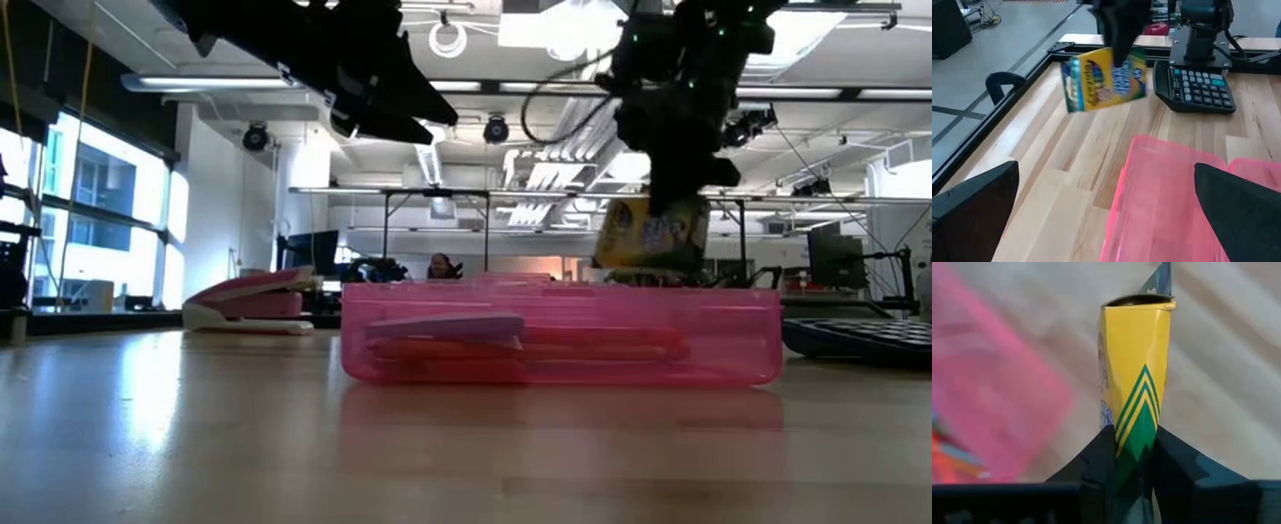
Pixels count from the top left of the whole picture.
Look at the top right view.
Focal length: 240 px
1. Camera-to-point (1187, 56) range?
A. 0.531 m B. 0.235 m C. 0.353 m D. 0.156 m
A.
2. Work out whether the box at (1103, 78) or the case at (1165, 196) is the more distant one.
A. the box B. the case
B.
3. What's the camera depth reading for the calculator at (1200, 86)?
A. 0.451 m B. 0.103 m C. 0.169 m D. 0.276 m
A.
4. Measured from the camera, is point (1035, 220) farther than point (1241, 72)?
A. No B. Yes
A.
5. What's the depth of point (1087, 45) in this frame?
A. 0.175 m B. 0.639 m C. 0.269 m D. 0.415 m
B.
